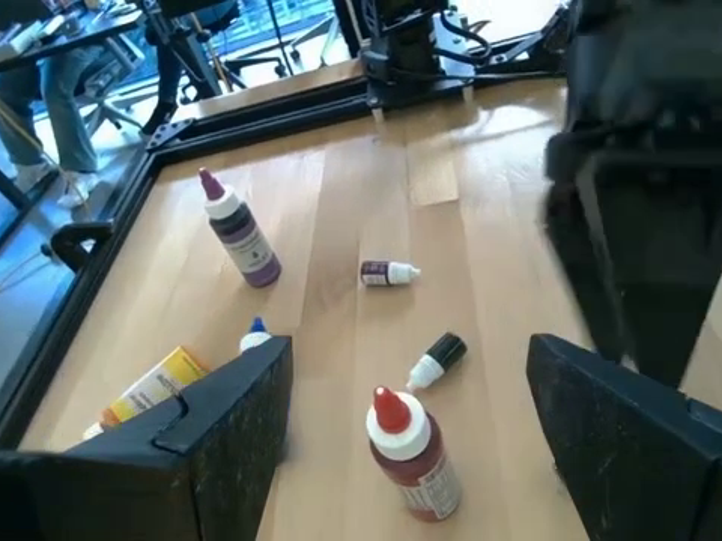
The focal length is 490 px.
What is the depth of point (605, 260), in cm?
15.8
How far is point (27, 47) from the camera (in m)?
1.793
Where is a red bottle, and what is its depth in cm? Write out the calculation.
Pixel: (408, 453)
Edge pixels: (382, 467), (441, 437)
Span in pixels = sqrt((441 - 382)^2 + (467 - 437)^2) = 66 px
Real span: about 3.1 cm
Distance from the camera = focal length * real span / span in pixels = 490 * 3.1 / 66 = 23.0 cm
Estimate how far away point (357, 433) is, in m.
0.327
